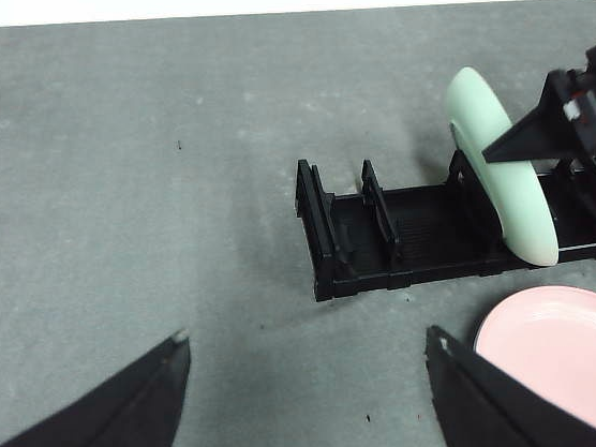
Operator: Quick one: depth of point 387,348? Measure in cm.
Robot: 44.3 cm
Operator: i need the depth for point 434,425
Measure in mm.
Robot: 404 mm
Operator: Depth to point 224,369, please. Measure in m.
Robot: 0.427 m
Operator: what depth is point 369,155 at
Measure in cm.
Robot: 59.0 cm
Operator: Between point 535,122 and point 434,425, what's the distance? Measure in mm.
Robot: 254 mm
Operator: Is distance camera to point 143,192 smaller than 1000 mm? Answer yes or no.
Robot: yes
